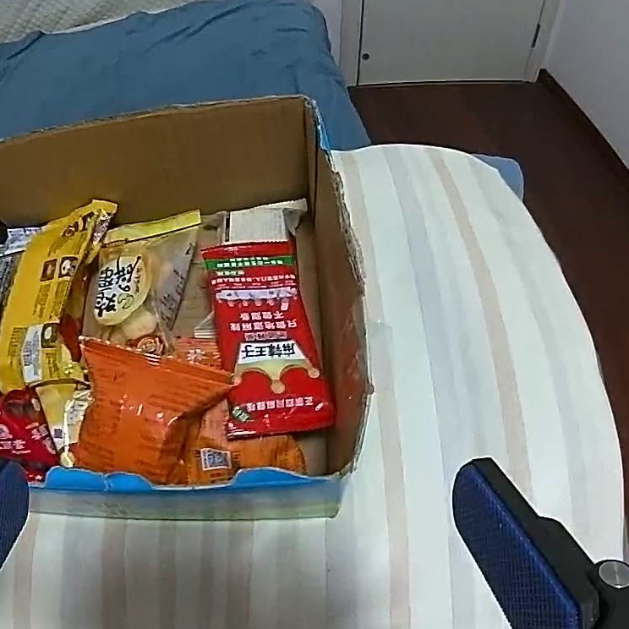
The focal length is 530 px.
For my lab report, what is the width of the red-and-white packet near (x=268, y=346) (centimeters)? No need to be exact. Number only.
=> 6
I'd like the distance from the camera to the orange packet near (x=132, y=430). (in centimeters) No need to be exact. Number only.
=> 26
